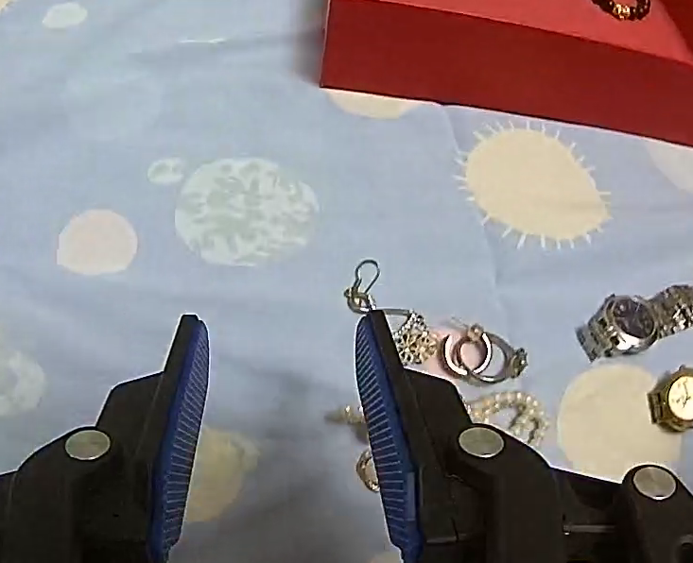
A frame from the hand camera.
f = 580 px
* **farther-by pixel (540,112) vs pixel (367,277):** 5 cm
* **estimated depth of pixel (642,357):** 20 cm
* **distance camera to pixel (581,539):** 7 cm
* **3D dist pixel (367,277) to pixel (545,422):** 8 cm
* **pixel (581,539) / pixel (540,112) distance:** 22 cm
